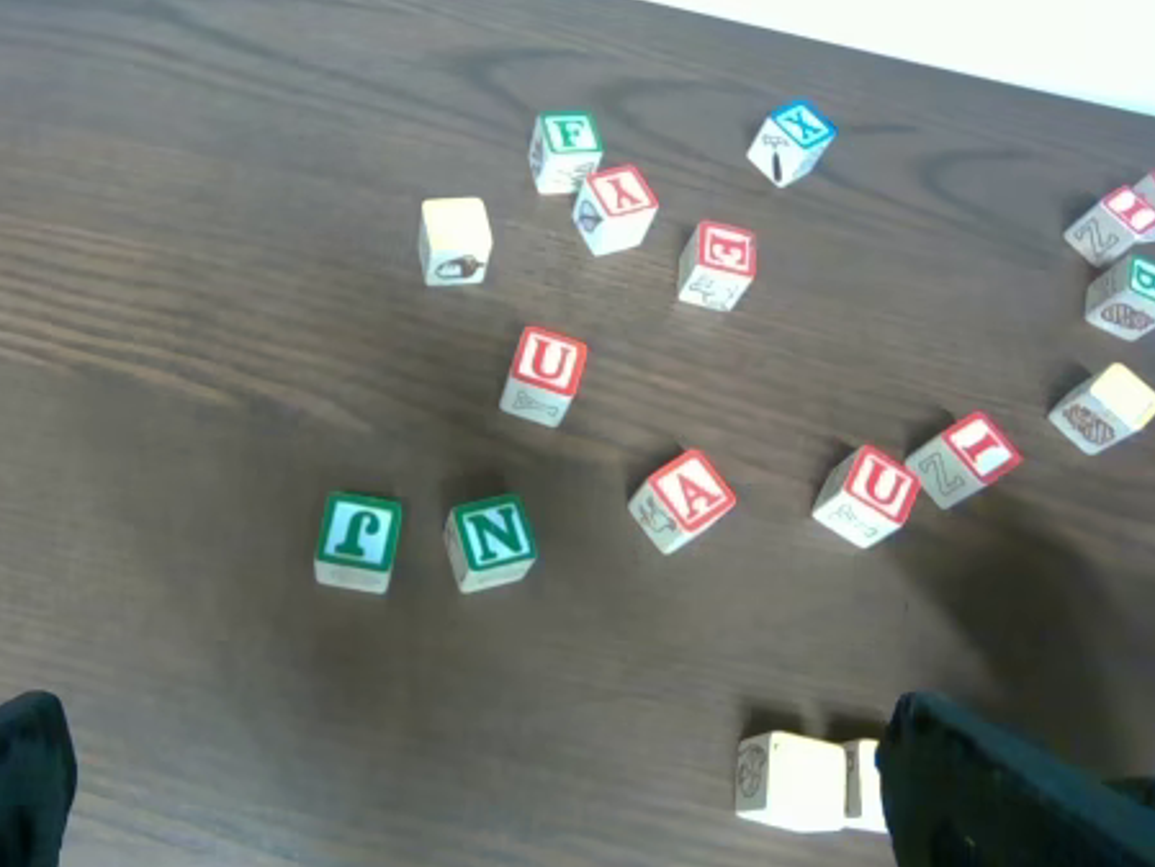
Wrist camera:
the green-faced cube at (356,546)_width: 1.2 inches.
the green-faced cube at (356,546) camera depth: 12.9 inches.
